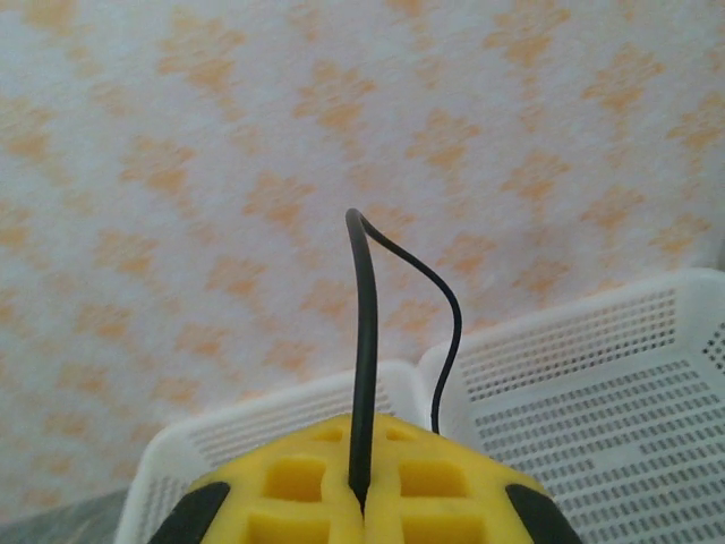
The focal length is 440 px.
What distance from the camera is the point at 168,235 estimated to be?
37.5 cm

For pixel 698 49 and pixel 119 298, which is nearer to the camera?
pixel 698 49

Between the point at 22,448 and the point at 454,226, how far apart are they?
0.582 metres

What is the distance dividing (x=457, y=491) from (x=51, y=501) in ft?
2.557

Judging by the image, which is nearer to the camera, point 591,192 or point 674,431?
point 591,192

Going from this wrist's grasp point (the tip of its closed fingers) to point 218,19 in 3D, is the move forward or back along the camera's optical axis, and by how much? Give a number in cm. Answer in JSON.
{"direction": "forward", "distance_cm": 18.5}

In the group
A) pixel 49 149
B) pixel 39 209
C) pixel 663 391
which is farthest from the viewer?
pixel 663 391

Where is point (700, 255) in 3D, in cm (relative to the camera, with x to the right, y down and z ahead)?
(36.1, -1.4, 47.5)

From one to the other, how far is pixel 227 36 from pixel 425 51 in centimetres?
13.3

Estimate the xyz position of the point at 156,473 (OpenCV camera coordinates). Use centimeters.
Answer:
(-24.5, 23.9, 51.2)

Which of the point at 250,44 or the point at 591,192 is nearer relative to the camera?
the point at 250,44

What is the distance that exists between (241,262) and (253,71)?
16.9 cm

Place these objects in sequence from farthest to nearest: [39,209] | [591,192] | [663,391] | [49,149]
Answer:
1. [663,391]
2. [591,192]
3. [39,209]
4. [49,149]

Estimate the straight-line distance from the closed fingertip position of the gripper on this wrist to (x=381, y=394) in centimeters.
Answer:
44.3

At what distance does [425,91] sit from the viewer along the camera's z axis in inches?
12.78

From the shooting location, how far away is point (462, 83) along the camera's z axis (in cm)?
32.4

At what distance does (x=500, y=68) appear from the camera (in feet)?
1.052

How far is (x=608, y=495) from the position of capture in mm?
436

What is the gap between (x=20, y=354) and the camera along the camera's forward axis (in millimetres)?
440

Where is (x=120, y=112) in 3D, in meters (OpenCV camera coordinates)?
(-0.172, -0.109, 0.307)

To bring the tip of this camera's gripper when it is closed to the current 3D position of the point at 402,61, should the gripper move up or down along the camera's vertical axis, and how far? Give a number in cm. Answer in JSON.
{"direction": "up", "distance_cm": 18.0}

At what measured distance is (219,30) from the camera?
0.282 meters

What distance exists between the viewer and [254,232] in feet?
1.265

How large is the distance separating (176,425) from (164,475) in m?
0.056

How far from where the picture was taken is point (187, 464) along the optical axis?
546 mm

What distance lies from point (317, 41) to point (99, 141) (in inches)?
6.80

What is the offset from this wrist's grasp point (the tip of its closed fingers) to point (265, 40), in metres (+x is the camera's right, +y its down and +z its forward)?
(-0.067, -0.185, 0.196)
